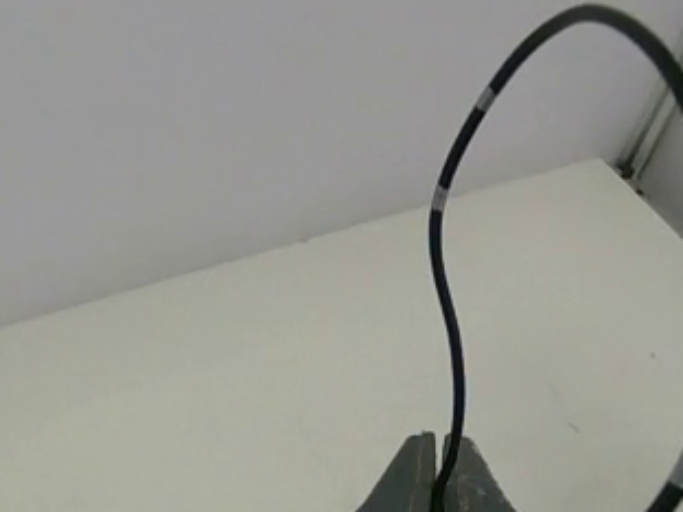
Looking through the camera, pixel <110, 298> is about 753 mm away.
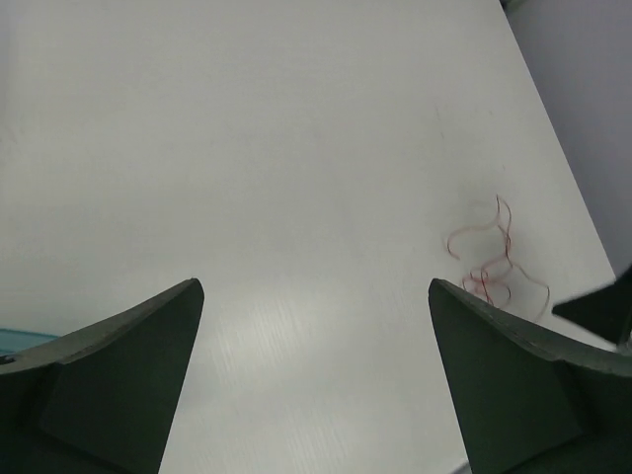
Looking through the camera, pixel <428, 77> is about 615 mm away.
